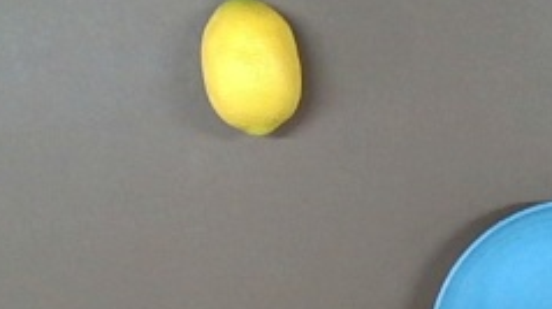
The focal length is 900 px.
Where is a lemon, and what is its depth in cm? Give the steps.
Pixel: (251, 63)
Endpoints: (202, 68), (299, 58)
Apparent span = √((299 - 202)² + (68 - 58)²) = 98 px
Real span ≈ 6.1 cm
Depth = focal length × real span / apparent span = 900 × 6.1 / 98 = 56.0 cm
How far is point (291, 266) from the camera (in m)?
0.632
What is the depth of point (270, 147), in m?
0.620
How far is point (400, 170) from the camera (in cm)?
62.0
